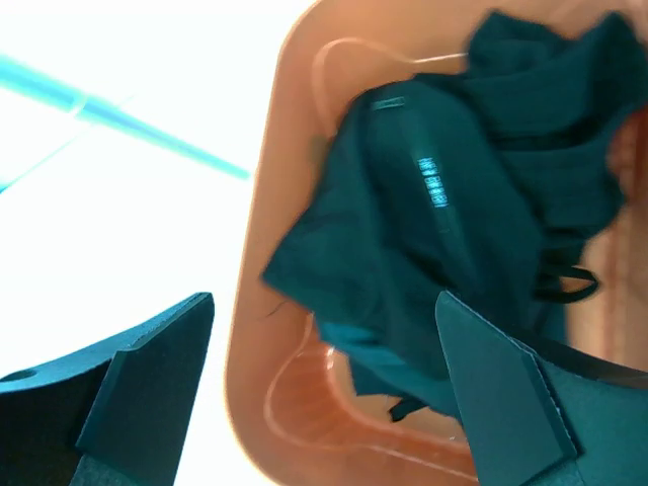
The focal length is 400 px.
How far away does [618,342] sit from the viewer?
0.939 ft

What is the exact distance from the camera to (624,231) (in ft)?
0.960

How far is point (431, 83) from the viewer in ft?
0.993

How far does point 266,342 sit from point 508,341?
0.263m

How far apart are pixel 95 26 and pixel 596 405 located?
29.33 inches

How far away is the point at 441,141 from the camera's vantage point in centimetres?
27.2

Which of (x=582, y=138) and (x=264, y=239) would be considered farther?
(x=264, y=239)

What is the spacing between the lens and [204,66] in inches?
24.45

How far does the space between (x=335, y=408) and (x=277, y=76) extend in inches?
12.07

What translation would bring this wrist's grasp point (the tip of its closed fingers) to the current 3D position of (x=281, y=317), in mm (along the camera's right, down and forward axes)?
(-39, 42, 200)

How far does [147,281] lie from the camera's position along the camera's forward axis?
59.2cm

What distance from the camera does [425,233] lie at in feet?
0.887

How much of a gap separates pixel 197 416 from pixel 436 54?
19.73 inches

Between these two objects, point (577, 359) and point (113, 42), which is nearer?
point (577, 359)

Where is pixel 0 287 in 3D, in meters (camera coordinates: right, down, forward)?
(-0.653, 0.079, 0.781)

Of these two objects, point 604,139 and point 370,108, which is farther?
point 370,108

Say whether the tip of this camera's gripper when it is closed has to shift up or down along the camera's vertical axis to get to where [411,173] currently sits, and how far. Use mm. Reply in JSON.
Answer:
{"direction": "up", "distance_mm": 72}

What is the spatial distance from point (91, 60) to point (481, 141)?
659 mm

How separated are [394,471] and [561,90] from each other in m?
0.287

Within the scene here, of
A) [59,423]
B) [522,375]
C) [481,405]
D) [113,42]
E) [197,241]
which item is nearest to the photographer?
[59,423]

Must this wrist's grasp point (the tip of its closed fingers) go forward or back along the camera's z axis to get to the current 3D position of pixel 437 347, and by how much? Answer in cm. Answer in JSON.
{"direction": "forward", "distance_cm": 8.8}

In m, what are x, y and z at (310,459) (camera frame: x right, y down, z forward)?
(-0.013, 0.159, 0.295)

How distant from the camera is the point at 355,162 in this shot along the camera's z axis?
300 millimetres

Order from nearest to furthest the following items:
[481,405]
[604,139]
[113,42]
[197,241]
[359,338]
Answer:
1. [481,405]
2. [604,139]
3. [359,338]
4. [197,241]
5. [113,42]

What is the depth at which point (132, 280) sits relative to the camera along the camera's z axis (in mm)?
608

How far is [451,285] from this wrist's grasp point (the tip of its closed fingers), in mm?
136

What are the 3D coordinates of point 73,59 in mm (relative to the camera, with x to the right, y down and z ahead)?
(-409, -302, 630)
